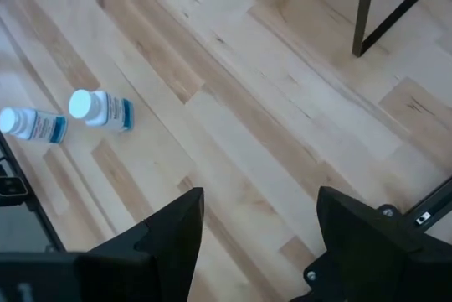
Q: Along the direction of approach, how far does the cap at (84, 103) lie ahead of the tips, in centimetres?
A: 25.9 centimetres
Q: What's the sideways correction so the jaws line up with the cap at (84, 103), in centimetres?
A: Left: 21.5 centimetres
